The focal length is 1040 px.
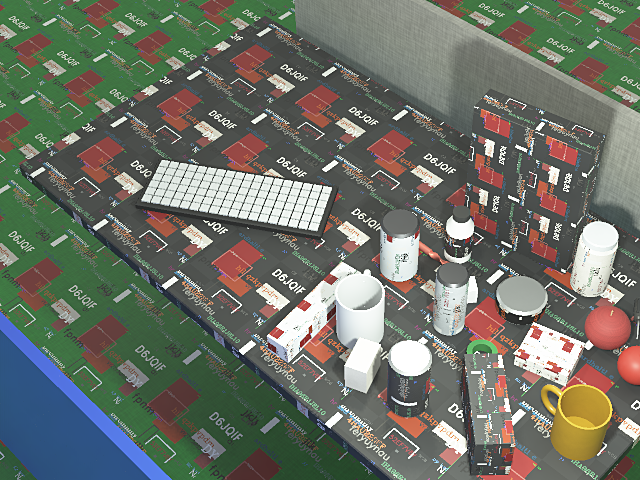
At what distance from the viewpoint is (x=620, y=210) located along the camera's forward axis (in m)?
2.003

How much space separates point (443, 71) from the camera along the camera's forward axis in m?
2.156

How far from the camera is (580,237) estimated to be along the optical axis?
1.713 meters

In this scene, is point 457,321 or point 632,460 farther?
point 632,460

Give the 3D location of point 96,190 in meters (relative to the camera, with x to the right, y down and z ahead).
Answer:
(-0.426, -0.094, 1.984)

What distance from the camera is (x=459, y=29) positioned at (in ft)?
6.721

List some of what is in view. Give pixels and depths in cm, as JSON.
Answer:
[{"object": "can", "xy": [399, 245], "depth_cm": 173.3}, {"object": "bottle", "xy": [459, 235], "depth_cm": 177.9}]

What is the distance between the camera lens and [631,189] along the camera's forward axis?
1.950 meters

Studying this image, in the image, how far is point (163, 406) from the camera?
2378 millimetres

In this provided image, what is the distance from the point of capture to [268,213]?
1.905m

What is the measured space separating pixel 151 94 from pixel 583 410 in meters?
1.102

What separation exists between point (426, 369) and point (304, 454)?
2.671 ft

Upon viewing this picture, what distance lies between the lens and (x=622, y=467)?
2237 millimetres

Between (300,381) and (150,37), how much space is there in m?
1.908

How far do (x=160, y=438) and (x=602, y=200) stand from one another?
108.6 centimetres

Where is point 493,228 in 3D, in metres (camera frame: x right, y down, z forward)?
(0.307, -0.020, 1.842)

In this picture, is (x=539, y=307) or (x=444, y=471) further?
(x=539, y=307)

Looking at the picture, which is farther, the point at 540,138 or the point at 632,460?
the point at 632,460
